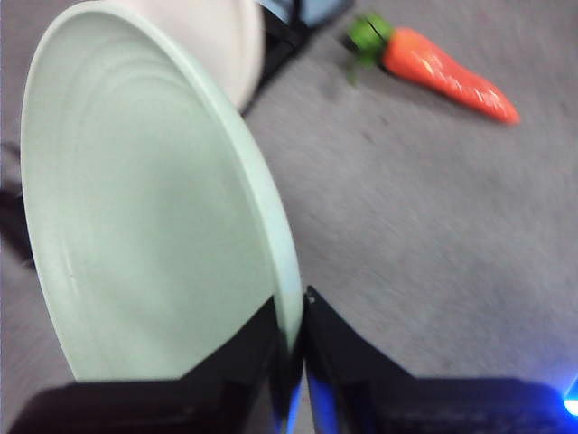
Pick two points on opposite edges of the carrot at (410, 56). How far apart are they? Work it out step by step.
True size ≈ 15.8 cm
Endpoints: (349, 31), (504, 95)
Size in pixels = sqrt((504 - 349)^2 + (95 - 31)^2) = 168 px
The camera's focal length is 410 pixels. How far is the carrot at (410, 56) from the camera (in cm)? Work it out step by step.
Distance = focal length * true size / size in pixels = 410 * 15.8 / 168 = 38.6 cm
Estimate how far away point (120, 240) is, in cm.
19.9
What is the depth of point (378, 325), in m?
0.342
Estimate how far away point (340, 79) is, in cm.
43.0
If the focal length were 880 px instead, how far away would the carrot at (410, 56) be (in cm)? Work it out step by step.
Distance = focal length * true size / size in pixels = 880 * 15.8 / 168 = 82.8 cm
